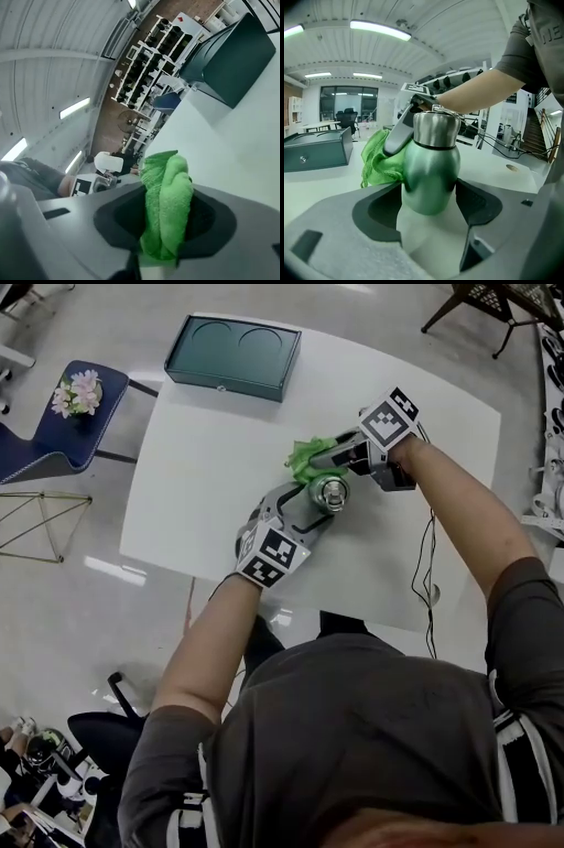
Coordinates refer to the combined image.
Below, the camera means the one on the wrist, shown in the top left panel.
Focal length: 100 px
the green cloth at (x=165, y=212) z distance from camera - 7.4 centimetres.
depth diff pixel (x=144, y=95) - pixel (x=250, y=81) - 316.6 centimetres.
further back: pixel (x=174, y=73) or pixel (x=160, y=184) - Pixel (x=174, y=73).
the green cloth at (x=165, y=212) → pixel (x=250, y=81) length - 20.1 centimetres.
